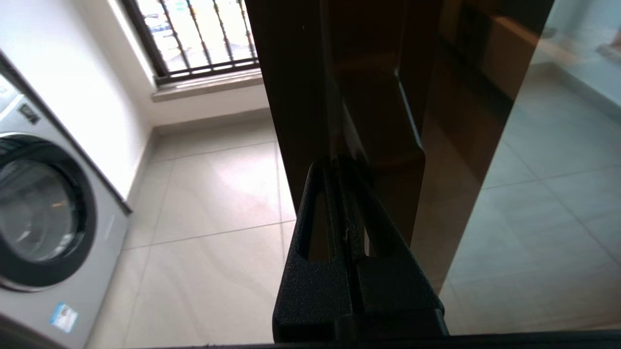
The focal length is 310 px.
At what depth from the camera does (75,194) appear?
117.3cm

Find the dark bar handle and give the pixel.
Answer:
(410,135)

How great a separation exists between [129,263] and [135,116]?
0.91m

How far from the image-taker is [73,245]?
3.675ft

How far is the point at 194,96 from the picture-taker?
175.6 cm

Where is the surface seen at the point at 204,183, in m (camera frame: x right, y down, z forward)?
(-0.487, 0.055, 1.445)

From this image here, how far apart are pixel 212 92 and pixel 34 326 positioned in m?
1.24

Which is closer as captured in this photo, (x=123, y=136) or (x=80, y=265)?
(x=80, y=265)

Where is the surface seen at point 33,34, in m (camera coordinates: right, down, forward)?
(-1.022, -0.508, 1.160)

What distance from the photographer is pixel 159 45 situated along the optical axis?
1.73m

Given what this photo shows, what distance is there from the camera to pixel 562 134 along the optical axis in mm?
1572

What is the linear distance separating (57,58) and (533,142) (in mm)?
2182

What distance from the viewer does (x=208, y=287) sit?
1119 millimetres

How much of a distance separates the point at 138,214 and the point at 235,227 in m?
0.47

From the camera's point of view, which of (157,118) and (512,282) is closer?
(512,282)

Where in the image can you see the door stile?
(310, 72)

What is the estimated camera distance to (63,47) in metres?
1.31

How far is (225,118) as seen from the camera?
1782 millimetres
